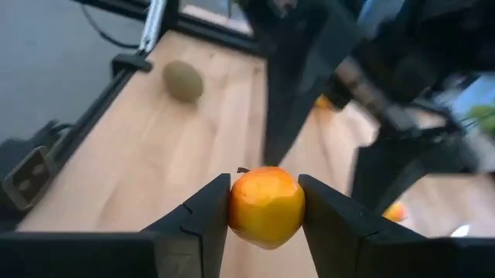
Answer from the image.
- Point to a tiny orange fruit, then give the depth in m.
- [265, 205], 0.08m
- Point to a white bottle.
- I can't see the white bottle here.
